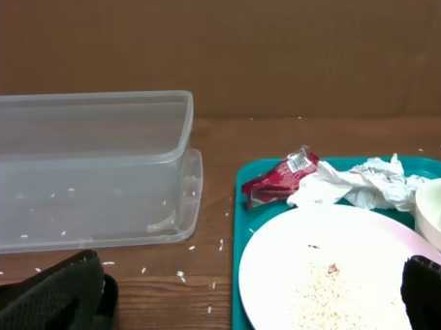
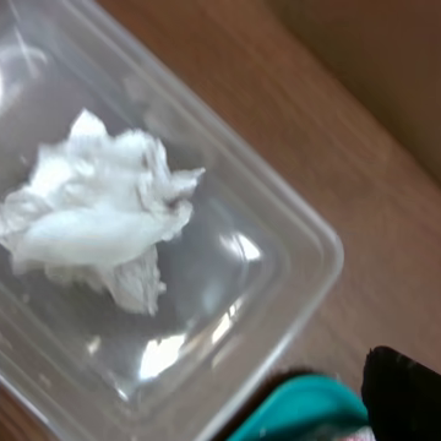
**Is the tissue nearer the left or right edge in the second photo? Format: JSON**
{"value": "left"}

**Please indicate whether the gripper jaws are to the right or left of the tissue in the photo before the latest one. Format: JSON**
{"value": "left"}

